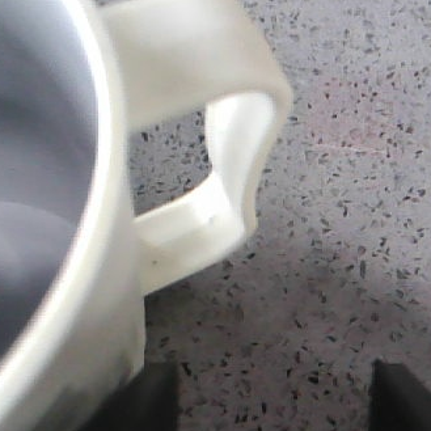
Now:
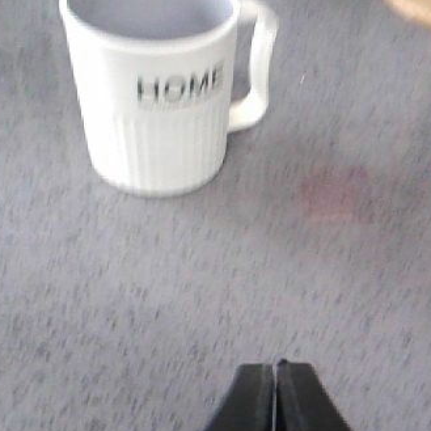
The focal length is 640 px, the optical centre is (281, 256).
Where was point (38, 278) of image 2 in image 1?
out of view
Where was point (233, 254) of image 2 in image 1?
out of view
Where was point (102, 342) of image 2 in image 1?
out of view
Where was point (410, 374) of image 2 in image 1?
out of view
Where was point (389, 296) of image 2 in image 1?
out of view
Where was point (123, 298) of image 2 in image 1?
out of view
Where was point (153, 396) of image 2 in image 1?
out of view
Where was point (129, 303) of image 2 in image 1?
out of view
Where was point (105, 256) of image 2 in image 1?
out of view
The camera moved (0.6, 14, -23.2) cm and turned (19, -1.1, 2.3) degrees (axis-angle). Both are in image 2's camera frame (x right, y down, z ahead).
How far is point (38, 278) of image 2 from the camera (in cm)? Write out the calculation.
Match in image 1: out of view, so can't triangulate
Depth ≈ 28.1 cm
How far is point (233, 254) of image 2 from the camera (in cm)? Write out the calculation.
Match in image 1: out of view, so can't triangulate
Depth ≈ 30.1 cm
